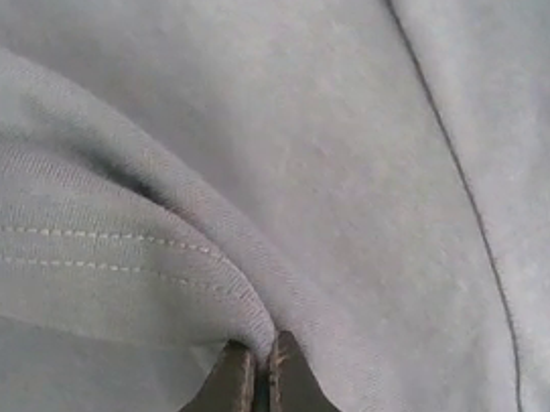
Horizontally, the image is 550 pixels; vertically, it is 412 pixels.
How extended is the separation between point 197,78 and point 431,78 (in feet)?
0.174

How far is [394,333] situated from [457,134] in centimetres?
4.8

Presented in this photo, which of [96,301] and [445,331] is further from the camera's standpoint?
[445,331]

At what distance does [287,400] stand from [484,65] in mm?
107

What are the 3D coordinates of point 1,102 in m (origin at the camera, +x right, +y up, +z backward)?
(-0.057, 0.021, -0.166)

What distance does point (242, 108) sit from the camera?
18.3 centimetres

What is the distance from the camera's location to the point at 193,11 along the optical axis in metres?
0.181

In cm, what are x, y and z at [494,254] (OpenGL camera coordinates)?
(5.1, -1.1, -18.6)

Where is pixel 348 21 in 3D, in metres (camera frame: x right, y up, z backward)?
(0.017, 0.042, -0.183)

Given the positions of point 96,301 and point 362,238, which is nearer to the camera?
point 96,301

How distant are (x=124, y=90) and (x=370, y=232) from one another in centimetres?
6.5

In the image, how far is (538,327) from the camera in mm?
188

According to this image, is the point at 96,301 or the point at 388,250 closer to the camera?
the point at 96,301

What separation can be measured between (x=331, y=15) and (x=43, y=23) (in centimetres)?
6.5

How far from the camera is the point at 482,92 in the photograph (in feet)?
0.604

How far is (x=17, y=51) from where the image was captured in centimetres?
18.0

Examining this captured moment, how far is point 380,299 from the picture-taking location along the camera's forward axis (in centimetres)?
18.7

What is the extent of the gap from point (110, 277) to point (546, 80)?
10.8cm

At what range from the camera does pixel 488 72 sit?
184mm

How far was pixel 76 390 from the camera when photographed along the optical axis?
184mm

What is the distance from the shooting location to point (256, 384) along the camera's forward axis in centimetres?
12.7
